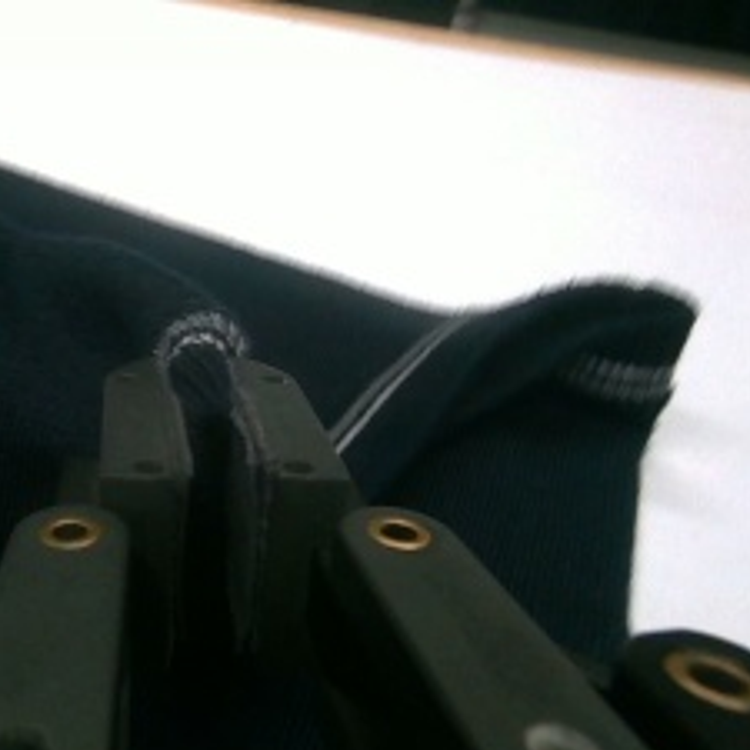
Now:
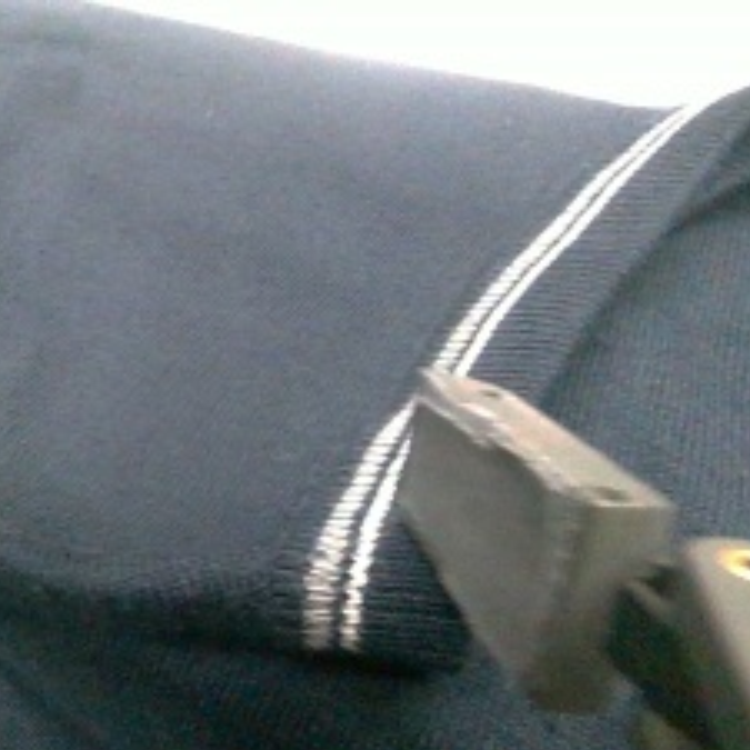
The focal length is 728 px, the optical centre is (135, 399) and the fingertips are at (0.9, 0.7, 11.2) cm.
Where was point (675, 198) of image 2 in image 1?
[443, 395]
